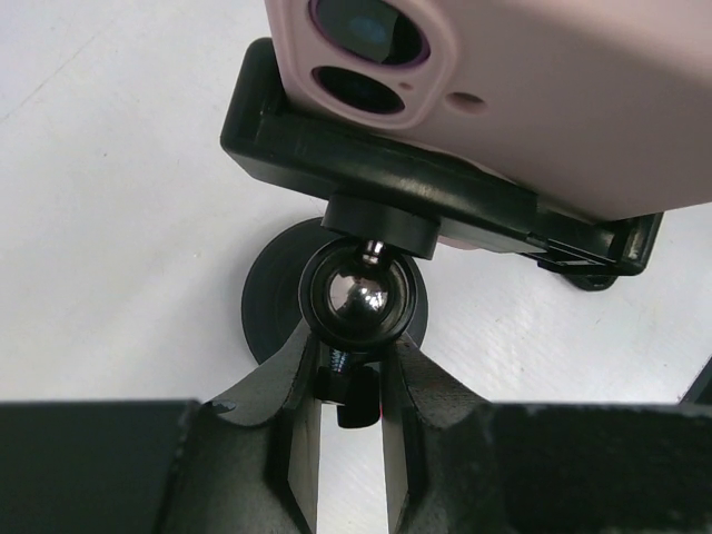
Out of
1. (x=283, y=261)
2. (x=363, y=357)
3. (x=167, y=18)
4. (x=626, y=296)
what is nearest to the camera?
(x=363, y=357)

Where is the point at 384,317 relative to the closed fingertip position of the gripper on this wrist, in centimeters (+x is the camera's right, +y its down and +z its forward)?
(0.8, -0.7, -4.4)

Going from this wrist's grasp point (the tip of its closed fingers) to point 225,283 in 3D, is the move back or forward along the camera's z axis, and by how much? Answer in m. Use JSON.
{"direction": "forward", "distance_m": 0.116}

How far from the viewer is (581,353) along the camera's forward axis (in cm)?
29.0

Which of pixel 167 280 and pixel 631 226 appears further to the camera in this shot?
pixel 167 280

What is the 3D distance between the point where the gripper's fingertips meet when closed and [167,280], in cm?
16.0

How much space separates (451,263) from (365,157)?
20.9 centimetres

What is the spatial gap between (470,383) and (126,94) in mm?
282

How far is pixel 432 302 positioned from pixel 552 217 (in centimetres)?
19.4

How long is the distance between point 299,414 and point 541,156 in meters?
0.058

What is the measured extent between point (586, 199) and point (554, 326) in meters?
0.232

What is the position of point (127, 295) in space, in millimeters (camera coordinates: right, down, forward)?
(-138, 13, 258)

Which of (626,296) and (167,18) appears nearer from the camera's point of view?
(167,18)

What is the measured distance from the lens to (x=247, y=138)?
0.083m

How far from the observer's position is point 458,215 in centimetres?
8.7

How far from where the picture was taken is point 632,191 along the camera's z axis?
0.072 metres

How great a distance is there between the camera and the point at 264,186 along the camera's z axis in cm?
27.3

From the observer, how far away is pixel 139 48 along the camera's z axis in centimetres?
27.0

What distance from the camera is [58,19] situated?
10.46 inches

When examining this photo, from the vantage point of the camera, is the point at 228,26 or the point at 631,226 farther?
the point at 228,26

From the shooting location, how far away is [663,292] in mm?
301

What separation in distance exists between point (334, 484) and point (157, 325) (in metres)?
0.143

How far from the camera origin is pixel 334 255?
0.343 ft

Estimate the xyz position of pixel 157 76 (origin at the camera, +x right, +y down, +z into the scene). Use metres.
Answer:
(-0.126, -0.124, 0.270)

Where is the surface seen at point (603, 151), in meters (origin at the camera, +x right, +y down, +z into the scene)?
(0.035, -0.018, 0.063)

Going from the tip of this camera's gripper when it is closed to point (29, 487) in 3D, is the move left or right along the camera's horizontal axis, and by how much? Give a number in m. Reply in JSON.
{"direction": "left", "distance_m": 0.021}

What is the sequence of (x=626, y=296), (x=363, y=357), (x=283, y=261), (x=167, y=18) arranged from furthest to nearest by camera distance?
(x=626, y=296), (x=167, y=18), (x=283, y=261), (x=363, y=357)
